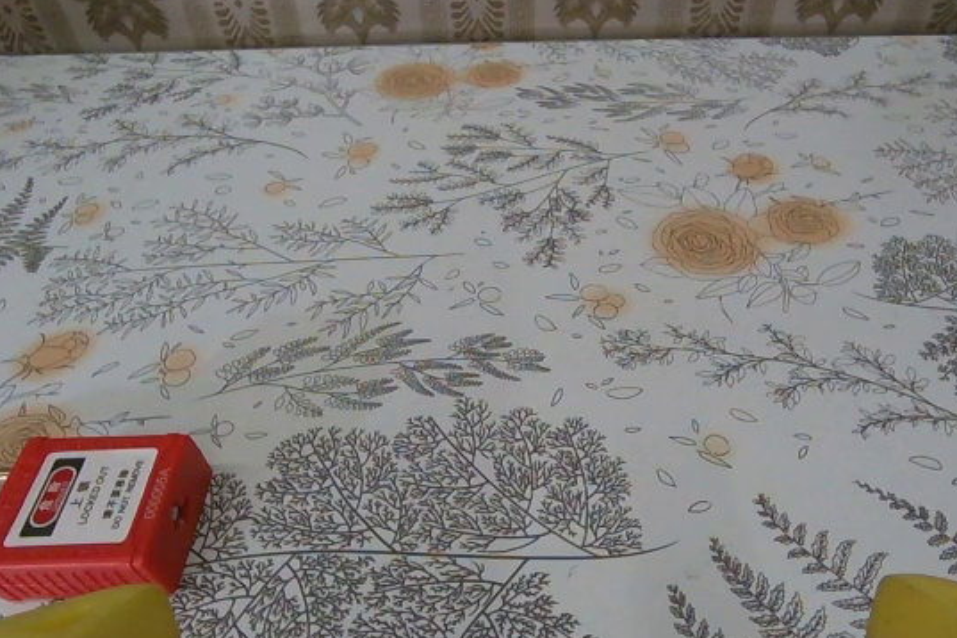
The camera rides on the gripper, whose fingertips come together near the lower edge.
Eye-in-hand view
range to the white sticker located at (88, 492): 0.177 meters
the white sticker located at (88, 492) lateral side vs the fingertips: left
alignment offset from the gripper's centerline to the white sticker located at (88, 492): left by 0.110 meters and down by 0.036 meters
